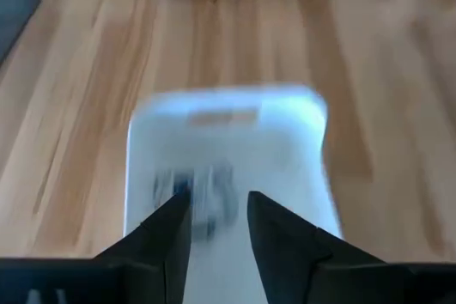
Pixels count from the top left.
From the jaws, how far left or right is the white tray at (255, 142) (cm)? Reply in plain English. Measured left/right from the fingertips, the white tray at (255, 142) sits 4.1 cm to the right.
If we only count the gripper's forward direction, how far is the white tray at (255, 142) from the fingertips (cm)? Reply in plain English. The forward distance from the fingertips along the approach axis to the white tray at (255, 142) is 15.0 cm.
